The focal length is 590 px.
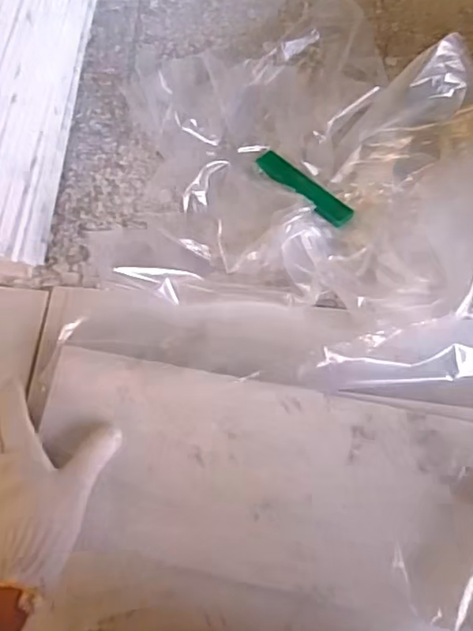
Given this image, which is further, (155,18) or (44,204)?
(155,18)

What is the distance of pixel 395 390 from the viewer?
51.6 centimetres

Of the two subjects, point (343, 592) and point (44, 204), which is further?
point (44, 204)

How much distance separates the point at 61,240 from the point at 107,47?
24.4 centimetres

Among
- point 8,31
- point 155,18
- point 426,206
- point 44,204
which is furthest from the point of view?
point 155,18

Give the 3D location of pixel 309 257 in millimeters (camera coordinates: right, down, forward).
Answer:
(68, -55, 543)

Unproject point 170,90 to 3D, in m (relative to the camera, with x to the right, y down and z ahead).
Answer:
(-0.073, -0.246, 0.618)

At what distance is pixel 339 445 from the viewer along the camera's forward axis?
0.511 metres

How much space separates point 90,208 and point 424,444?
400 millimetres

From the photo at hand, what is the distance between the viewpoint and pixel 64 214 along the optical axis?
24.54 inches

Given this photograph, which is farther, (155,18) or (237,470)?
(155,18)

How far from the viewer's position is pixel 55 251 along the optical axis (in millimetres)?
615

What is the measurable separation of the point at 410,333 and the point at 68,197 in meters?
0.378

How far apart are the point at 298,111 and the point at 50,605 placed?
511 millimetres

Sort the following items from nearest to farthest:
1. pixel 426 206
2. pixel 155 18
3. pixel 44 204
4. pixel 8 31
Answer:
pixel 8 31 → pixel 426 206 → pixel 44 204 → pixel 155 18

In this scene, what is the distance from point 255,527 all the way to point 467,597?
0.167 m

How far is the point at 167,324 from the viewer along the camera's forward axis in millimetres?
560

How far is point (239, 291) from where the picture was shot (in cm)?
57.6

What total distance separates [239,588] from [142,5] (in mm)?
631

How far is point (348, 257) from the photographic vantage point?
21.77 inches

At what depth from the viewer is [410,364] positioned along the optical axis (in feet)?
1.679

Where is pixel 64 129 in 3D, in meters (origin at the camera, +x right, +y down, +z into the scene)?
(-0.189, -0.204, 0.628)

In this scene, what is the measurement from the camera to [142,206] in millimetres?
618
